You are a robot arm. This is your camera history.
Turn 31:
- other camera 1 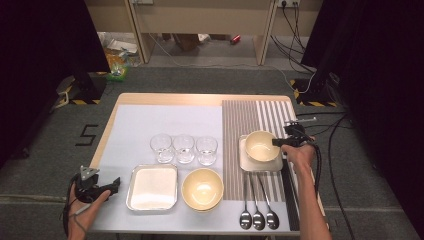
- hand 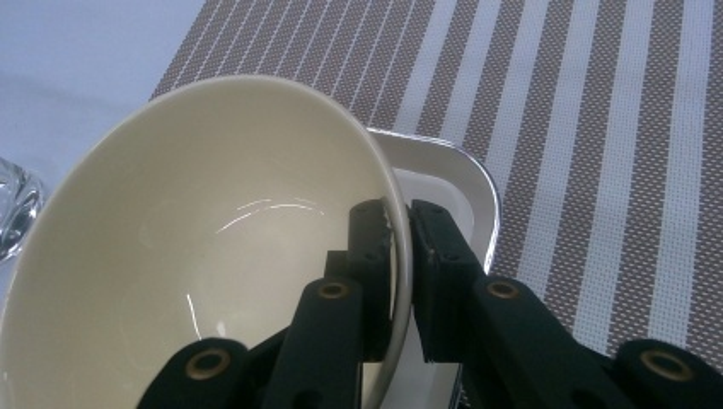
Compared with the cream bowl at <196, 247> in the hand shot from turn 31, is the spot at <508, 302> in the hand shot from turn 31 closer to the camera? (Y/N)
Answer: Y
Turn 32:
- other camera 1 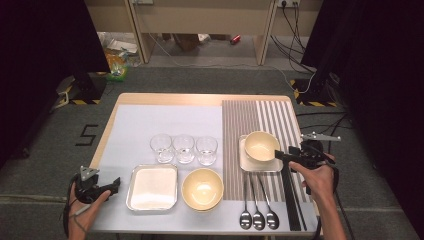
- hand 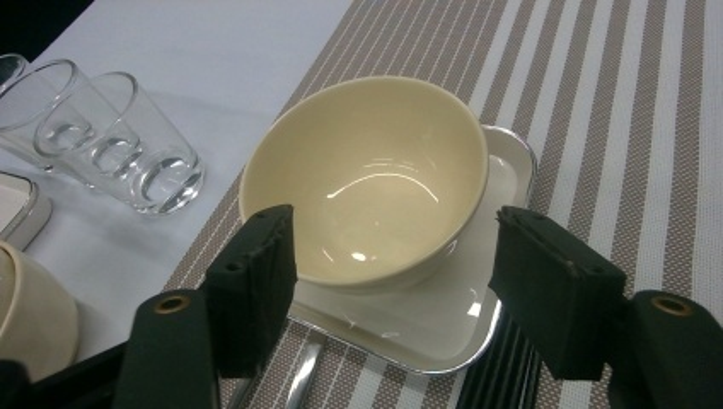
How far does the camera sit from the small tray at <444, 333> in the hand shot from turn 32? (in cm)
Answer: ~19.3 cm
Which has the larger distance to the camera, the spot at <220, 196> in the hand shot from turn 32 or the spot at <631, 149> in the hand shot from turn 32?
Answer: The spot at <220, 196> in the hand shot from turn 32
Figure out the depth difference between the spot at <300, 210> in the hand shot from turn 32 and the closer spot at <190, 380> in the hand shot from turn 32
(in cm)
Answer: ~16.7 cm
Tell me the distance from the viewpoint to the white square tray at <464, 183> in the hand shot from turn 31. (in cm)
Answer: ~15.6 cm
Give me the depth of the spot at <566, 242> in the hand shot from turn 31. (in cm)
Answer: ~14.5 cm
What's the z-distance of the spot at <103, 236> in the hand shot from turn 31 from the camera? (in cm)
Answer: ~11.4 cm
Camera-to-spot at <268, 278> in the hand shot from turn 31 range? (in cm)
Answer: ~15.2 cm
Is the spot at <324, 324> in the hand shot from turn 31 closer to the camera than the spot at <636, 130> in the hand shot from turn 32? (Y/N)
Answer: Y
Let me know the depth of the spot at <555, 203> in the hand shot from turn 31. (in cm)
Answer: ~15.1 cm
